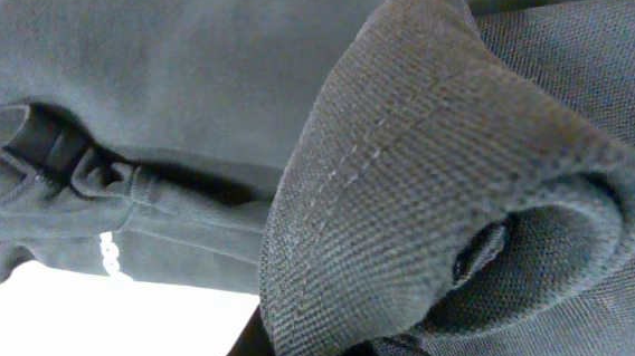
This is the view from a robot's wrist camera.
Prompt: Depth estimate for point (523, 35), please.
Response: roughly 113mm

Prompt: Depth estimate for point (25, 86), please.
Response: roughly 134mm

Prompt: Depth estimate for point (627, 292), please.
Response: roughly 97mm

